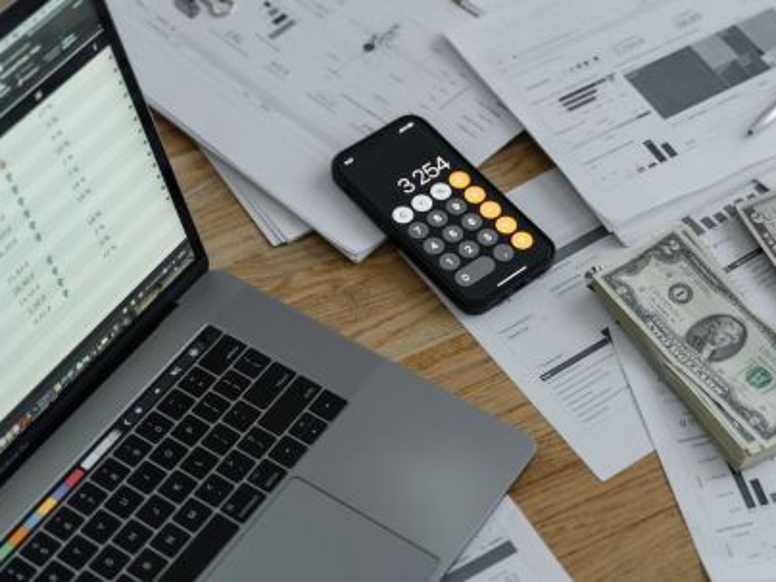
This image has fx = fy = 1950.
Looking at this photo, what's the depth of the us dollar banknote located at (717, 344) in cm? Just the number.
117.1
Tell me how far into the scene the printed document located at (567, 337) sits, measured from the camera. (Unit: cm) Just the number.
119.6
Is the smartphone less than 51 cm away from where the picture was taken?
nope
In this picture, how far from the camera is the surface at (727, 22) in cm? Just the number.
132.6
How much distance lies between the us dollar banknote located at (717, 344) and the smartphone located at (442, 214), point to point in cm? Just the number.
19.2
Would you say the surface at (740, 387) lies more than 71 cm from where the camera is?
yep
